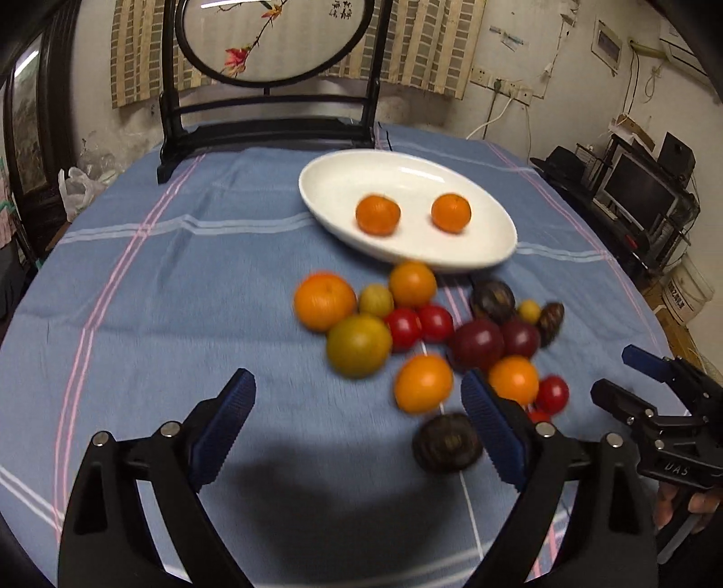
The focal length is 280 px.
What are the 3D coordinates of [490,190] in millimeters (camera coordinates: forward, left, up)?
(420, -232, 186)

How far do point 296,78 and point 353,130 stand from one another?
133mm

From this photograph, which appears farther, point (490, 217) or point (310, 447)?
point (490, 217)

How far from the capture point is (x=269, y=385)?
0.16m

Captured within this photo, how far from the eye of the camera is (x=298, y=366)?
176 mm

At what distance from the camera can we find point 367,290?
0.661ft

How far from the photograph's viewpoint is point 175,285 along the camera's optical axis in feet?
0.67

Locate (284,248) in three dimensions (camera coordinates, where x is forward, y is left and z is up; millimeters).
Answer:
(249, 67, 46)

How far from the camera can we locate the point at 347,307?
18.4 cm

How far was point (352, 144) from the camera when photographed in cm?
45.4

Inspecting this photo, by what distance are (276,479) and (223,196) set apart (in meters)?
0.31

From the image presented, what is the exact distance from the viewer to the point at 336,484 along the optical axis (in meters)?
0.13

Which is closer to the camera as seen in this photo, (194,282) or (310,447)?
(310,447)

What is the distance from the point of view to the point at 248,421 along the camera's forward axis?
146mm

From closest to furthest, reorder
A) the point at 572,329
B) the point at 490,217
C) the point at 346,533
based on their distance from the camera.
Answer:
the point at 346,533 < the point at 572,329 < the point at 490,217

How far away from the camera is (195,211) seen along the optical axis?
272 mm

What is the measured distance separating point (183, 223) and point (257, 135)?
0.738 feet

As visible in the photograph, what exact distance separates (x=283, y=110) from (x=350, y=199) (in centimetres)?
89.7

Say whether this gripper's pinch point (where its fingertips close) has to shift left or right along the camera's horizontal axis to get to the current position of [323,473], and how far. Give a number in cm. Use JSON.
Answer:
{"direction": "left", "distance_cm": 1.9}

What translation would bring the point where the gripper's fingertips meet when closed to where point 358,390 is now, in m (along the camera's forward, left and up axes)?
(0.040, -0.001, -0.024)

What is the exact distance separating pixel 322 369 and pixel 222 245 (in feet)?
0.52

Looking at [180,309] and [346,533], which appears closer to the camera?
[346,533]

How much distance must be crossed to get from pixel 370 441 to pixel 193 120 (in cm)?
125.9

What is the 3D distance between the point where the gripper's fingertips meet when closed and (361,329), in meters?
0.04

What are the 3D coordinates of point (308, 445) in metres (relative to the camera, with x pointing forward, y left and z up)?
(0.143, 0.028, -0.086)

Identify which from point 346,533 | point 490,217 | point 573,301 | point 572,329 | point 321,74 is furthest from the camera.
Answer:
point 321,74

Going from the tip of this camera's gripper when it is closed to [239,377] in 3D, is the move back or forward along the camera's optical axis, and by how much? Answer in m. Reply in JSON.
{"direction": "back", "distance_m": 0.034}
